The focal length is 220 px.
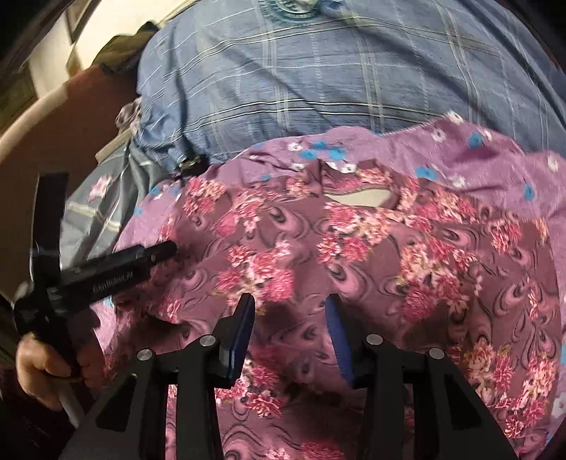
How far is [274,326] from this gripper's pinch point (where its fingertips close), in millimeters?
23

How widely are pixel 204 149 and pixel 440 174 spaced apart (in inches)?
16.48

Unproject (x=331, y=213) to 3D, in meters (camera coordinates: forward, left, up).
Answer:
(0.182, -0.038, 0.023)

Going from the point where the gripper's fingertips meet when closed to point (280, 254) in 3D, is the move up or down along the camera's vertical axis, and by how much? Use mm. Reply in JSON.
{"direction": "up", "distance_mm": 26}

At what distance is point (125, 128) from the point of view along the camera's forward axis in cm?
49.9

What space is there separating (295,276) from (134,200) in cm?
39.8

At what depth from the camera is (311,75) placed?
0.841 feet

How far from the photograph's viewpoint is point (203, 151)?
40.6cm

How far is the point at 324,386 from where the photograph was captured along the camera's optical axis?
0.106 m

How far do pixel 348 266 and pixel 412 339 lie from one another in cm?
6.7

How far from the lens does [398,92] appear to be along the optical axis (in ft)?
0.719

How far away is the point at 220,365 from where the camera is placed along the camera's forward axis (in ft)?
0.225

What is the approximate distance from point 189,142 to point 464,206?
487 millimetres

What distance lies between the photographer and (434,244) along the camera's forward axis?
137mm

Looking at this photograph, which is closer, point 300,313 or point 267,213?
point 300,313

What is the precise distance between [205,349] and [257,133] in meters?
0.352

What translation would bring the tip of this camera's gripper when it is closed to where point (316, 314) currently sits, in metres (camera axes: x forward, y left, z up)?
(0.002, -0.017, -0.010)

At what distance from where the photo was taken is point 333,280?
5.70 inches

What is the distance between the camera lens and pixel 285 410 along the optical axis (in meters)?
0.102

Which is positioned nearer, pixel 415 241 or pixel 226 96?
pixel 415 241

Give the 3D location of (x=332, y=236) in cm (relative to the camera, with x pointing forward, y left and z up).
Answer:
(16.7, -3.6, 0.3)

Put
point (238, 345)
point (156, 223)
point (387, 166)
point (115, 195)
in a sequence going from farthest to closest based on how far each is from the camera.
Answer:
point (115, 195) > point (156, 223) > point (387, 166) > point (238, 345)

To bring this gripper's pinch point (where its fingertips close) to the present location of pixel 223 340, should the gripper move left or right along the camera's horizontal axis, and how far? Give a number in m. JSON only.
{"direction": "left", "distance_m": 0.027}

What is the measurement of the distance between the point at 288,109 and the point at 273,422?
0.374m

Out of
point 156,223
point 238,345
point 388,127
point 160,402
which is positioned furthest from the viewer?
point 156,223

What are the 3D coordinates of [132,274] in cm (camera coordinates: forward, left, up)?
(14.6, 12.9, -2.8)
